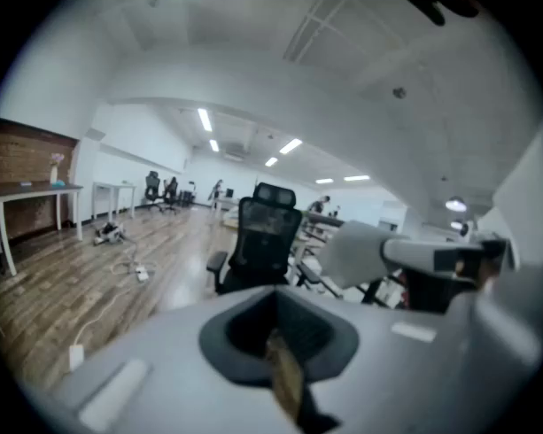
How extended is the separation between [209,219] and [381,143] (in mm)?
4690

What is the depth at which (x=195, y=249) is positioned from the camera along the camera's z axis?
1956mm

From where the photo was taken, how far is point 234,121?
3.827 m

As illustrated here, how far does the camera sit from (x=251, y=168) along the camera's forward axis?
6.167m

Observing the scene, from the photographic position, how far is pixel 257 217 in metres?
1.016

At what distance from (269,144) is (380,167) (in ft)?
14.170

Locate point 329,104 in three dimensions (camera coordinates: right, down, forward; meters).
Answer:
(0.751, -1.482, 1.375)

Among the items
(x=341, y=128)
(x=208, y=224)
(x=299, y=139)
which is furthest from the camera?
(x=208, y=224)

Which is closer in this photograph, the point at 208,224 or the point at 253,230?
the point at 253,230

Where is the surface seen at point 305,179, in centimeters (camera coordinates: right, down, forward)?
(168.6, -190.1, 645.1)

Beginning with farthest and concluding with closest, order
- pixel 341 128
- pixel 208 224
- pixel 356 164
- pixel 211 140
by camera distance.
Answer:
pixel 211 140
pixel 208 224
pixel 356 164
pixel 341 128

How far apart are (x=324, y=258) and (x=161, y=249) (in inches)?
88.91

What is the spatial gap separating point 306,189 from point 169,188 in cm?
571.3

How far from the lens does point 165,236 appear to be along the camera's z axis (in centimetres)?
200.8

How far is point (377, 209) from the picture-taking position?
4.590m

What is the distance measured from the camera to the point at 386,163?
195.4cm

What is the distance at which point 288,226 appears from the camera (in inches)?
41.57

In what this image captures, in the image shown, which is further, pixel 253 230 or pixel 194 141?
pixel 194 141

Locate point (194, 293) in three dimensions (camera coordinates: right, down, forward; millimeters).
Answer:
(-748, 739, 1072)

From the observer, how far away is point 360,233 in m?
0.144

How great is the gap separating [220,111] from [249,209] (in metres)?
1.660

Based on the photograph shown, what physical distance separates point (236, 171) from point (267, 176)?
4.782 feet
